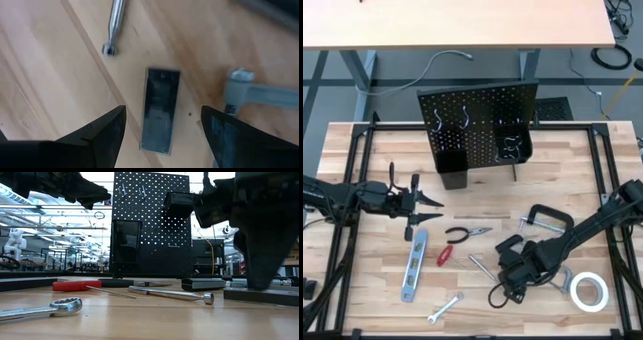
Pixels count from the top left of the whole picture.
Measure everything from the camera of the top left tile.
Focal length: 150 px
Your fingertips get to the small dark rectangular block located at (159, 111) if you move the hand 0.4 cm left, 0.1 cm down and 0.2 cm forward.
